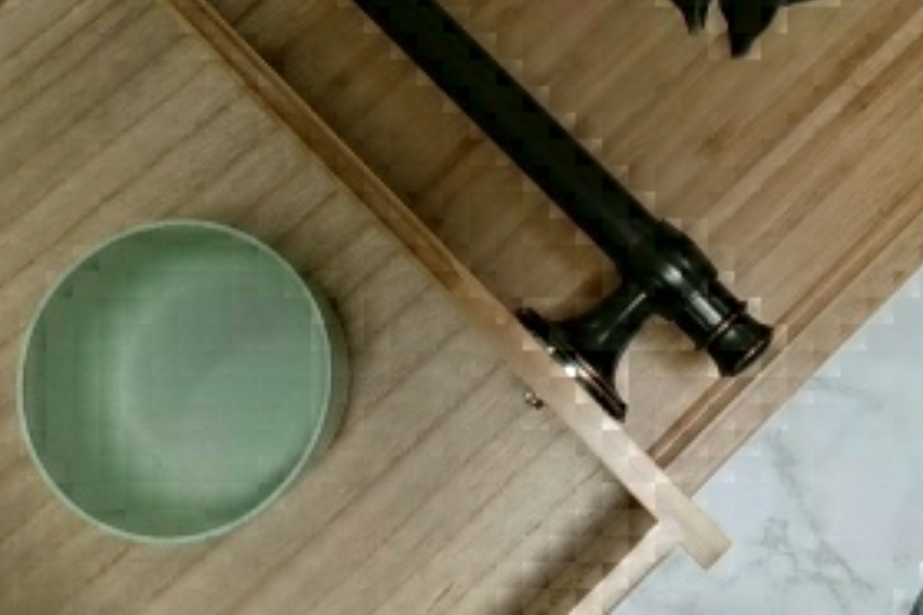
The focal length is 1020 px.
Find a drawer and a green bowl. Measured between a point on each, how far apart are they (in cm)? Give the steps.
Drawer: at (8, 153), depth ≈ 42.8 cm
Green bowl: at (180, 378), depth ≈ 40.4 cm
Offset across the image ≈ 12.0 cm
Depth offset = 42.8 - 40.4 = 2.4 cm
Straight-line distance = √(offset across the image² + depth offset²) = √(12.0² + 2.4²) = 12.2 cm
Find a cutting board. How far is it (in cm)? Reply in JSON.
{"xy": [832, 104], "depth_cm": 43.5}
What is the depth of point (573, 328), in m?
0.34
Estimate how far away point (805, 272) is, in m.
0.42
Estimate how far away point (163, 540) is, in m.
0.35
